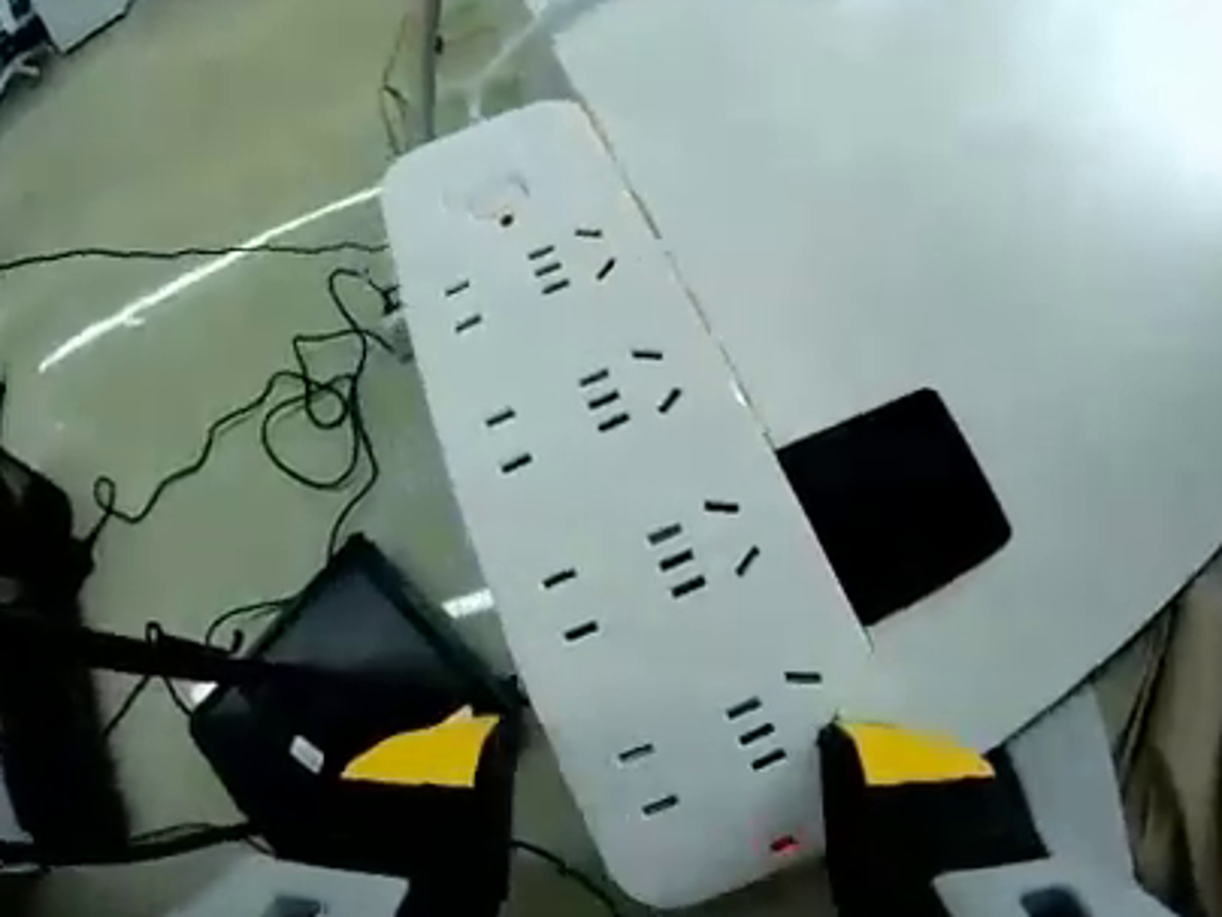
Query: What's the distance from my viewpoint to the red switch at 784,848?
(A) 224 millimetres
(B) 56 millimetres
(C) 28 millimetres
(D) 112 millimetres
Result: D
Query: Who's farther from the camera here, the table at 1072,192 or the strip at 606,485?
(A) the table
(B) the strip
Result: A
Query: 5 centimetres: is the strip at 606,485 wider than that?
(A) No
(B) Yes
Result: B
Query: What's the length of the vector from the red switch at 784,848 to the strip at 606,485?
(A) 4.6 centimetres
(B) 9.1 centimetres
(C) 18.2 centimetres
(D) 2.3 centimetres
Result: B
